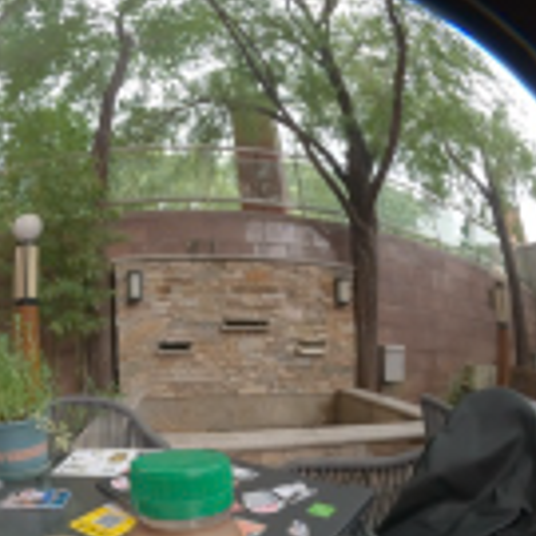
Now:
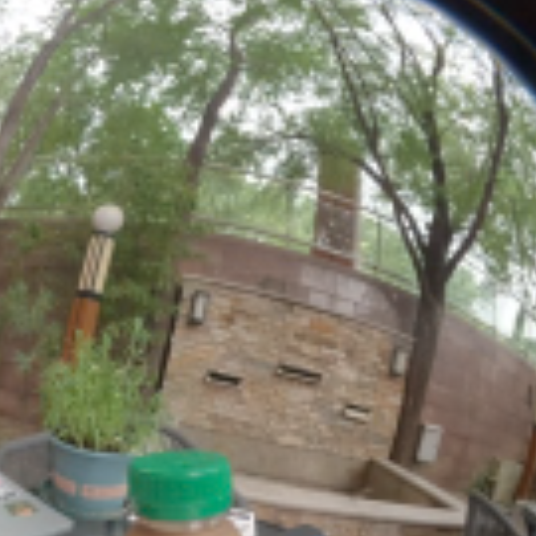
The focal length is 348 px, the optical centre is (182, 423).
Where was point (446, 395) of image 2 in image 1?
[401, 313]
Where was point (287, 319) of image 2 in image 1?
[222, 276]
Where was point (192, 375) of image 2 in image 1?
[143, 351]
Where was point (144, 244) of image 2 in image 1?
[68, 240]
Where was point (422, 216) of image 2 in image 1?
[337, 147]
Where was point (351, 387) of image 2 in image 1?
[300, 325]
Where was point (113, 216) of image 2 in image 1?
[31, 223]
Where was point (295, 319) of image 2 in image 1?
[229, 274]
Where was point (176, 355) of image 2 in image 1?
[124, 336]
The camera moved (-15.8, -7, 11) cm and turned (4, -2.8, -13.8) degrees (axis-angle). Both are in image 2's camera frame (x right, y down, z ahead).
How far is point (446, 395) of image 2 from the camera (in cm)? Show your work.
Match in image 1: (401, 313)
Lens distortion: too large to triangulate
Estimated depth ~ 342.0 cm
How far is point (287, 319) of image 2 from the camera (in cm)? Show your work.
Match in image 1: (222, 276)
Lens distortion: too large to triangulate
Estimated depth ~ 320.1 cm
